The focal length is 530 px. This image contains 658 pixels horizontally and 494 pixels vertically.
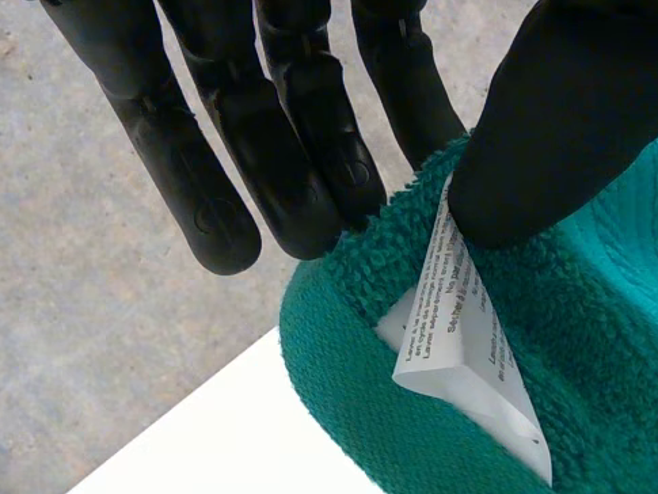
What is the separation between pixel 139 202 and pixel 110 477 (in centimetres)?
29.8

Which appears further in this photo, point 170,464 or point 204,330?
point 204,330

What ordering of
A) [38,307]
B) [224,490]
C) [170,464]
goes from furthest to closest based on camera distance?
[38,307]
[170,464]
[224,490]

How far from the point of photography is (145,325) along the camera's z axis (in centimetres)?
62.7

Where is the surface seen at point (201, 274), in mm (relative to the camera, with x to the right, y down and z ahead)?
(-149, 33, 639)

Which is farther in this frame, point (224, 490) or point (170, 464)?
point (170, 464)

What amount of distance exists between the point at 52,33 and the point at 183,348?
0.36m

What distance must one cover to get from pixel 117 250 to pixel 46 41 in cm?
22.5

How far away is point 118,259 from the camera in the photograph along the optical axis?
612mm

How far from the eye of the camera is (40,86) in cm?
57.4

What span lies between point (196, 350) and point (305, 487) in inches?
13.18

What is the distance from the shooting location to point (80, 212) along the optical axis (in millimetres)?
596

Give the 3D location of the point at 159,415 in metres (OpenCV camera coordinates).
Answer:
(-0.201, 0.201, 0.641)

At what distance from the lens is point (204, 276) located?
639 millimetres

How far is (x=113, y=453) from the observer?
0.63 metres

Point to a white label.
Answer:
(461, 341)

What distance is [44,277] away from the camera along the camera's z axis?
59.2 centimetres

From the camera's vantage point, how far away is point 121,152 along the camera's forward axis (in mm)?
602
